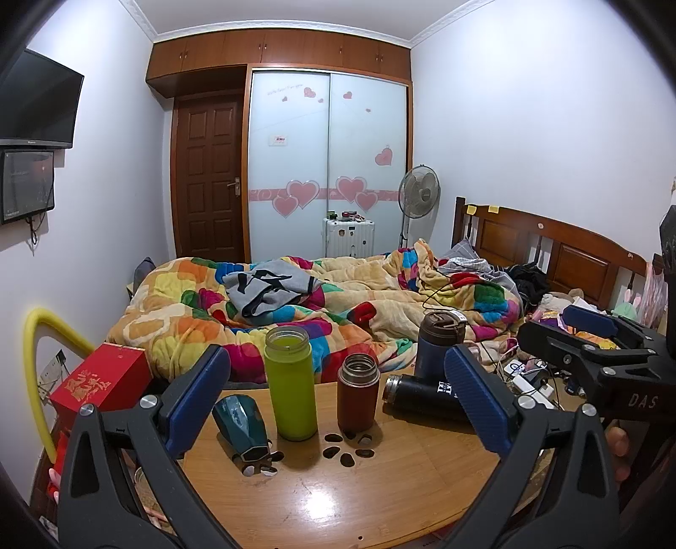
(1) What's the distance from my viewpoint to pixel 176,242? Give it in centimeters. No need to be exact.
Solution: Around 253 centimeters.
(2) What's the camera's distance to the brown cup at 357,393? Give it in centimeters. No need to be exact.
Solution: Around 33 centimeters.
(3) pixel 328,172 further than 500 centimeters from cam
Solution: No.
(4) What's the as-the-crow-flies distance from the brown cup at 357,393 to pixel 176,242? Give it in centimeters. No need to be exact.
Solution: Around 294 centimeters.
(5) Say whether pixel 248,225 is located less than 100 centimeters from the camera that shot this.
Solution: No.
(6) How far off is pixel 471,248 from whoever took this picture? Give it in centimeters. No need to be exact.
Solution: Around 158 centimeters.
